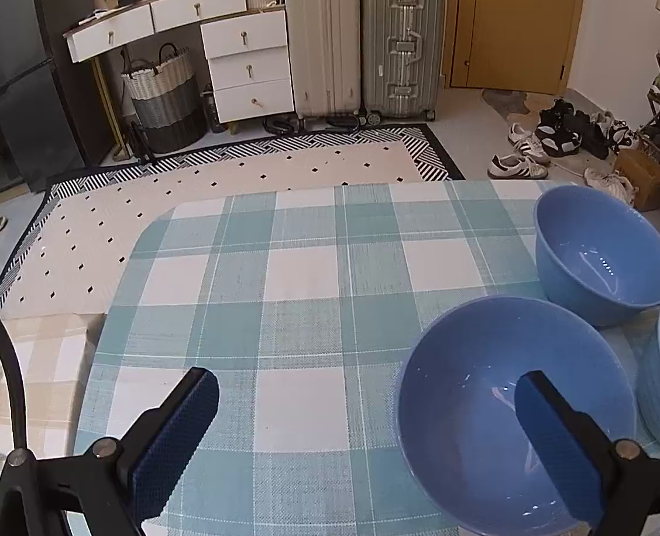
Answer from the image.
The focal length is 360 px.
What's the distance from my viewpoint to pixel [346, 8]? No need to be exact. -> About 1.3 metres.
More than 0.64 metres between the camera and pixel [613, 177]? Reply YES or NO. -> YES.
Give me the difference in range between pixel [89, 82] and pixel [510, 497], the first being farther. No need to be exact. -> About 1.4 metres.
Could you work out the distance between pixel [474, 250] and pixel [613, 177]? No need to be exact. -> About 1.4 metres.
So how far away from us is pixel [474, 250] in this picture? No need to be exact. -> About 0.5 metres.
